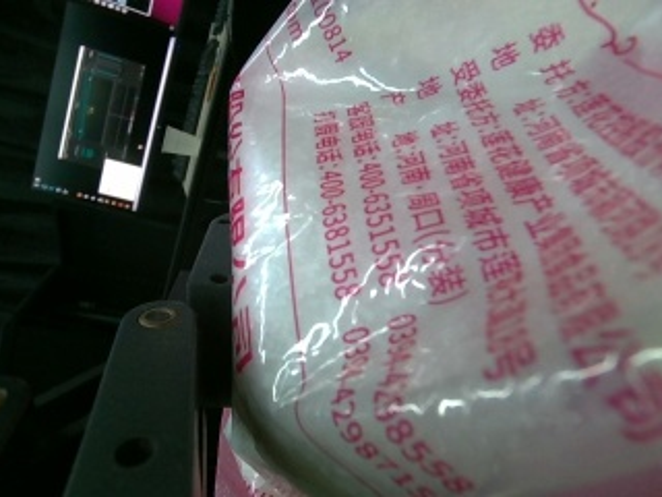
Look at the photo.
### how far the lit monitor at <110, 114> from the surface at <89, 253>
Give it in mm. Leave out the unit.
875

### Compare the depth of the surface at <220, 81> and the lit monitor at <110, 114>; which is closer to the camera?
surface at <220, 81>

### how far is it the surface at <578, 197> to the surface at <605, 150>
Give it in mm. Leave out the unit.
10

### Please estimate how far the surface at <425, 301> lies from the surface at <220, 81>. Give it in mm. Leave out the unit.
1376

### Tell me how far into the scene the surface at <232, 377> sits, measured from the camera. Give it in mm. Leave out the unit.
81

